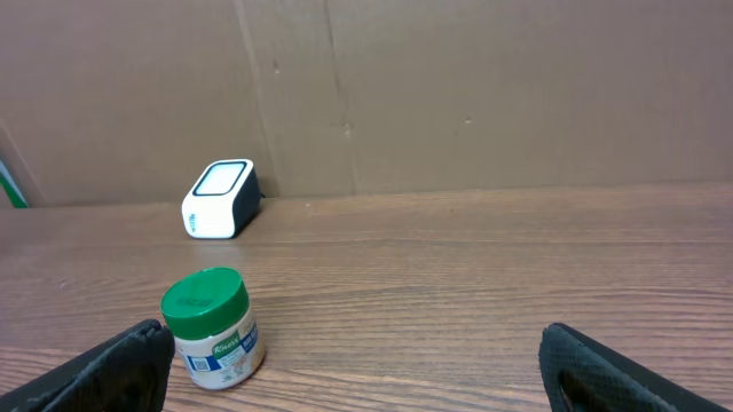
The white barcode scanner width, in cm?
11.5 cm
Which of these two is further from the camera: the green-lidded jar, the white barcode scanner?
the white barcode scanner
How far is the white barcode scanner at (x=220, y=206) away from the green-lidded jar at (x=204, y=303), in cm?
28.9 cm
